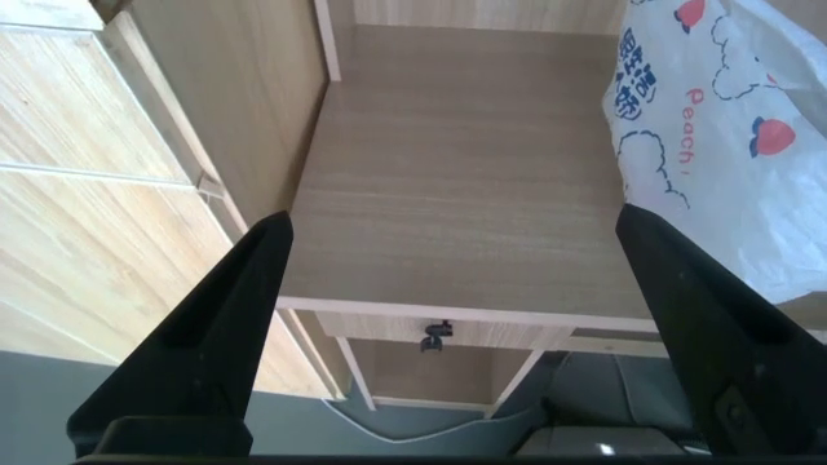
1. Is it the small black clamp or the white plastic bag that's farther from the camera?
The small black clamp
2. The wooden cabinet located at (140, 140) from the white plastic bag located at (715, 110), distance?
Approximately 17.7 inches
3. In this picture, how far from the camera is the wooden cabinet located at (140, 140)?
Approximately 12.0 inches
